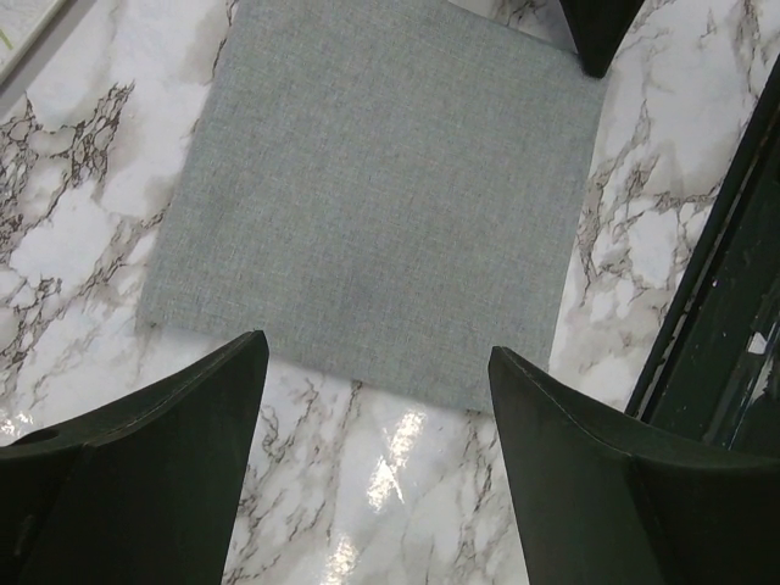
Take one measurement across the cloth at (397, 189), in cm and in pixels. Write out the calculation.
Real span ≈ 25.2 cm
Edges: (196, 132), (573, 240)
Span in pixels = √((573 - 196)² + (240 - 132)²) = 392 px
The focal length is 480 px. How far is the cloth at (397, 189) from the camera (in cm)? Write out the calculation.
Depth = focal length × real span / span in pixels = 480 × 25.2 / 392 = 30.9 cm
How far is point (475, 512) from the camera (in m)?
0.300
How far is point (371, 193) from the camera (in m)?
0.301
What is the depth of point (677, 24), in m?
0.352
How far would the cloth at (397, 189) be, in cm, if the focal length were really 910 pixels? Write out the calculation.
Depth = focal length × real span / span in pixels = 910 × 25.2 / 392 = 58.5 cm
